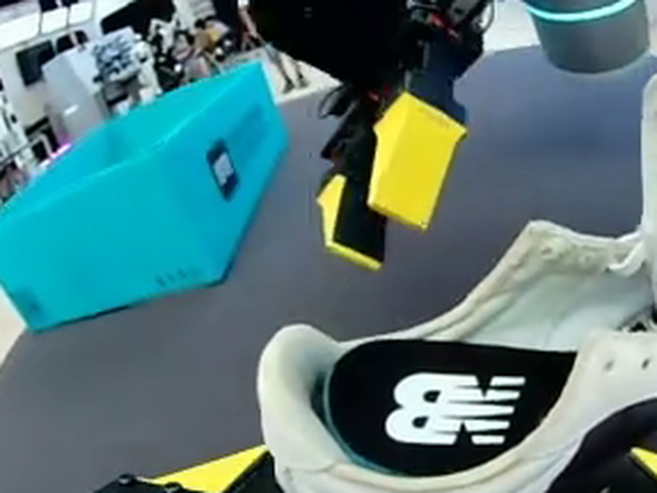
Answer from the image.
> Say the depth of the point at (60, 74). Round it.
596 cm.
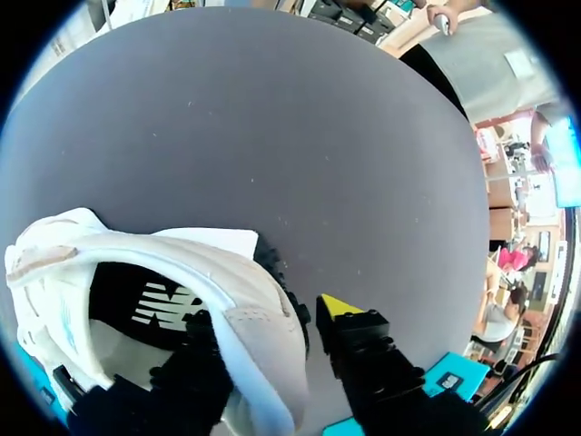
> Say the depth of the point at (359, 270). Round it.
17 cm.
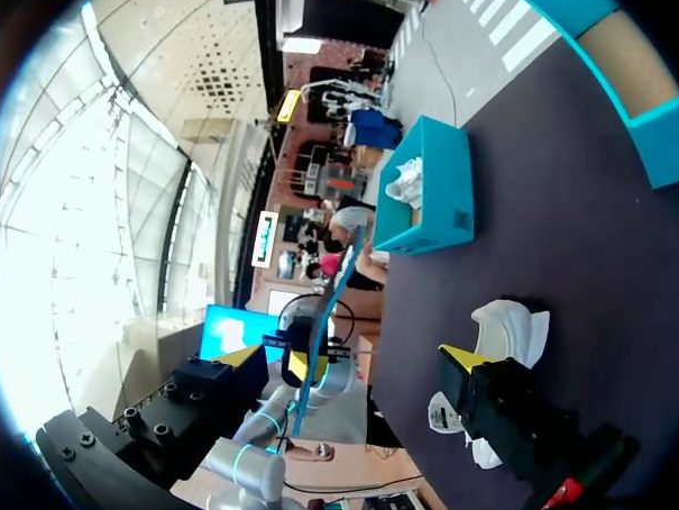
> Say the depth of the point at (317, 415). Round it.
90 cm.
